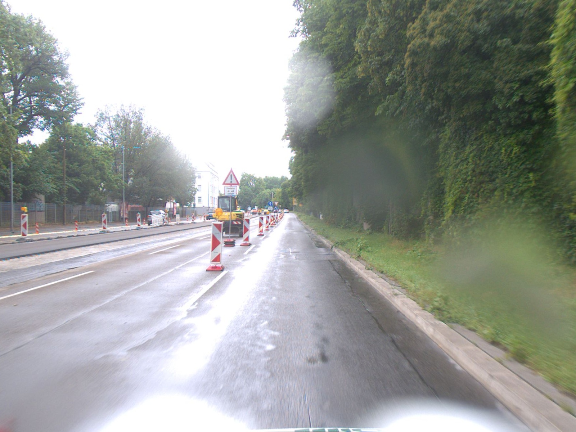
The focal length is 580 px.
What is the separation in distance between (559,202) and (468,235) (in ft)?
8.58

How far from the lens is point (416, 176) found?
23540mm

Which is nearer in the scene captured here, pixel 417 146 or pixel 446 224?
pixel 446 224

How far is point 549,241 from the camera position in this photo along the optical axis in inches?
519

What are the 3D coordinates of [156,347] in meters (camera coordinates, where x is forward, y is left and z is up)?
(6.85, 1.53, -1.46)

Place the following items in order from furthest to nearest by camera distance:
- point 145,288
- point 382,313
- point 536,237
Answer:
point 536,237
point 145,288
point 382,313

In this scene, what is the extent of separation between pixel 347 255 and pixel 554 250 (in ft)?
24.3

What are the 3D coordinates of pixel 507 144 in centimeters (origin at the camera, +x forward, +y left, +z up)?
(1353, -517, 160)

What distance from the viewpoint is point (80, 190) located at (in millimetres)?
71525

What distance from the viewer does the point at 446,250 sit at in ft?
52.7

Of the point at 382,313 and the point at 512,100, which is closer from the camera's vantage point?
the point at 382,313

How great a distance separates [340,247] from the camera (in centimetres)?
2319

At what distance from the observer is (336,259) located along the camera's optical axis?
19.4 m

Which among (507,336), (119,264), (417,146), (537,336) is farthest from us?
(417,146)

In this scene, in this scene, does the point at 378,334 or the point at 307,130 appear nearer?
the point at 378,334

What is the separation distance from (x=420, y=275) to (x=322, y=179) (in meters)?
56.6

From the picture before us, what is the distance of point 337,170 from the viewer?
2247 inches

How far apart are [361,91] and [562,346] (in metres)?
20.5

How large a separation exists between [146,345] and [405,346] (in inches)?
123

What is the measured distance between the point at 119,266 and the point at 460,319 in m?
11.9

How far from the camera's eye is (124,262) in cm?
1852

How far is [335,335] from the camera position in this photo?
7565 millimetres

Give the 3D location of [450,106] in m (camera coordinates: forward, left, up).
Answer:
(15.51, -4.40, 2.83)
